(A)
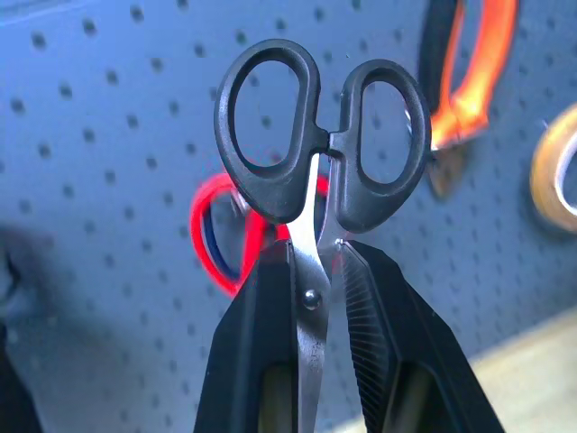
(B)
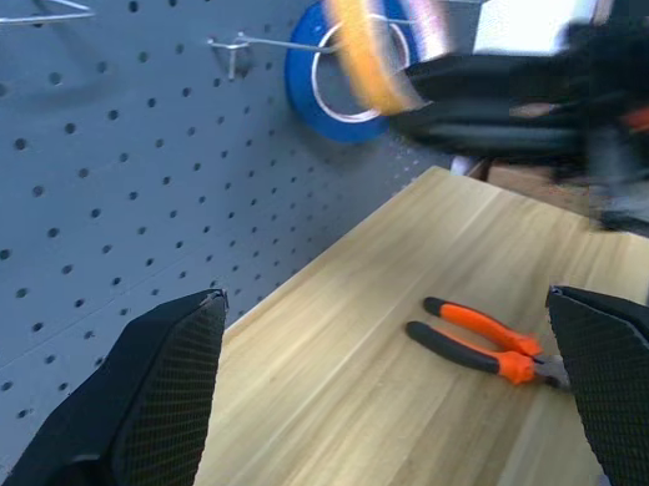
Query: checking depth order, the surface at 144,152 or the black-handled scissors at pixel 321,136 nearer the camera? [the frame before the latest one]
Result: the black-handled scissors at pixel 321,136
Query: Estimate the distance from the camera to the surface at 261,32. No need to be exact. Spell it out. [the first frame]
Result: twenty centimetres
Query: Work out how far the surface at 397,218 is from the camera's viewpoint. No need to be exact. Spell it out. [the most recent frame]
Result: fifty-six centimetres
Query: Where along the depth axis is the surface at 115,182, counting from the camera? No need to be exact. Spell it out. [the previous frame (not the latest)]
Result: twenty-one centimetres
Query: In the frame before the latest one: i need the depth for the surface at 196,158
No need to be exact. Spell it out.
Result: twenty-one centimetres
